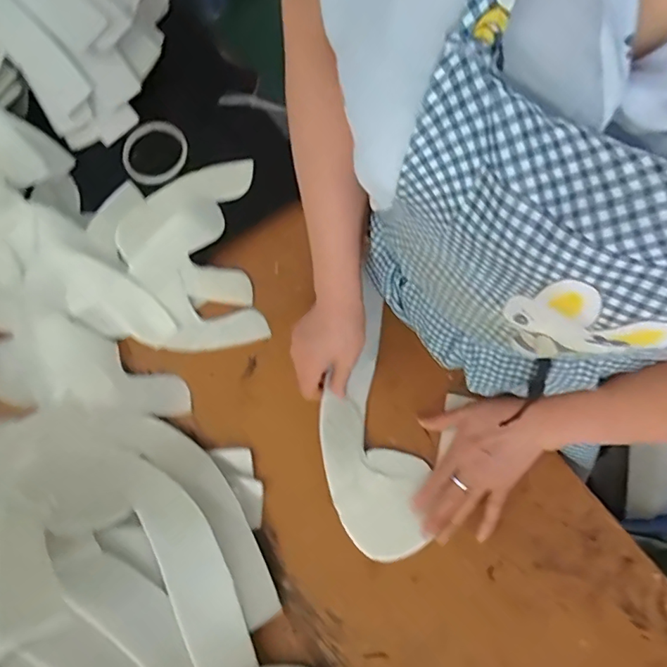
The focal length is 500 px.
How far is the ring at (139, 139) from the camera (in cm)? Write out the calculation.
Endpoints: (121, 154), (187, 154)
True span ~ 8.8 cm
Apparent span = 187 - 121 = 66 px
Distance = focal length * true span / apparent span = 500 * 8.8 / 66 = 66.7 cm
